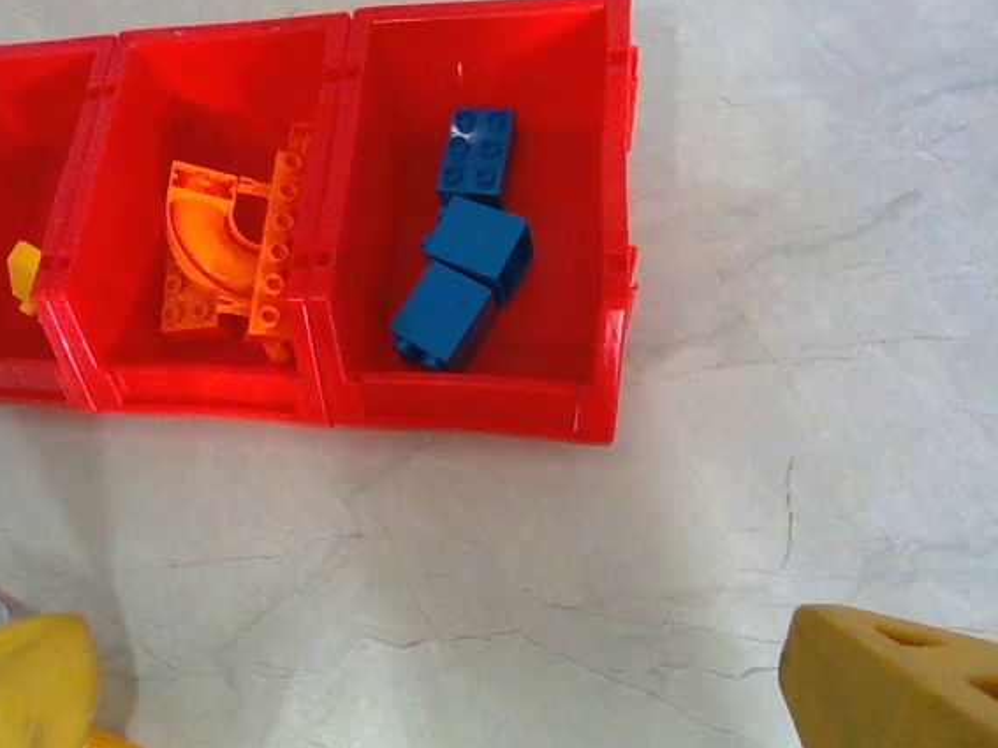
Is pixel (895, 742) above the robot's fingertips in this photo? No.
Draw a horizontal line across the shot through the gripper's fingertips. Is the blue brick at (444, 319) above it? Yes.
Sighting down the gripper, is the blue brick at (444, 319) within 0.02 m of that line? no
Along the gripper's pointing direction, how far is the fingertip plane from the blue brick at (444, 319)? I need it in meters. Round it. Something like 0.22 m.
